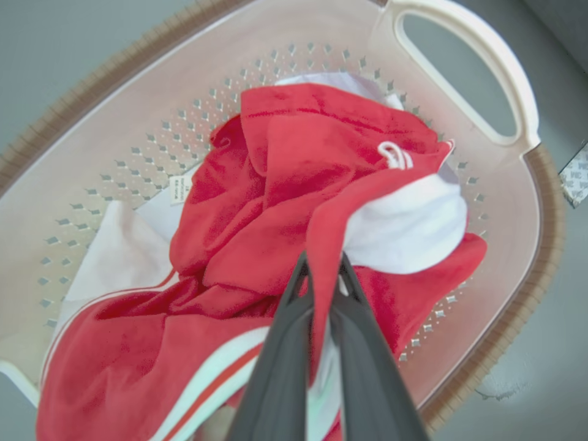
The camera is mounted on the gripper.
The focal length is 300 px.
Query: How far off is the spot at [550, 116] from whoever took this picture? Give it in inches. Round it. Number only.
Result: 11
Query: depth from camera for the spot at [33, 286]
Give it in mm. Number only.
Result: 202
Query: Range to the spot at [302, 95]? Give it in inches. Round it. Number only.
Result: 8
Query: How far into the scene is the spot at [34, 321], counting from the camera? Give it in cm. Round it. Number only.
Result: 19
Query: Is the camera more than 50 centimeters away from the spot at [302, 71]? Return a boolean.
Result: False
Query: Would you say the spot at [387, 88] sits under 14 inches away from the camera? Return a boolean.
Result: True
